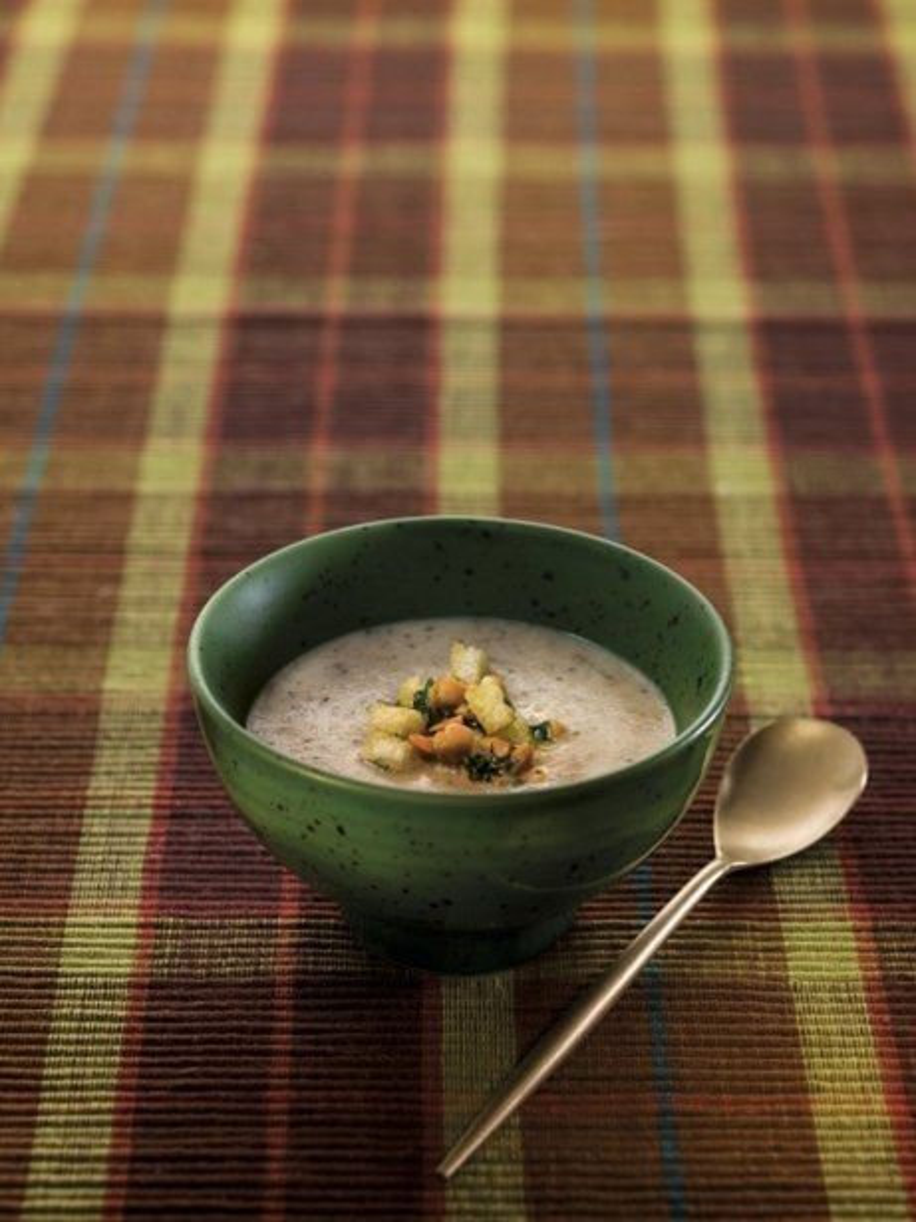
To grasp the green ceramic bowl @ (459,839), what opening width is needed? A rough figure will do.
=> 0.12 m
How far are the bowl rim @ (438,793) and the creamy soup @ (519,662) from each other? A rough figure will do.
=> 0.11 m
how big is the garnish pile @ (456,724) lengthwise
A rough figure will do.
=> 0.05 m
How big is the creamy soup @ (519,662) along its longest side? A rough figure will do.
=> 0.10 m
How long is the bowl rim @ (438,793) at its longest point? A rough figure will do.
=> 0.12 m
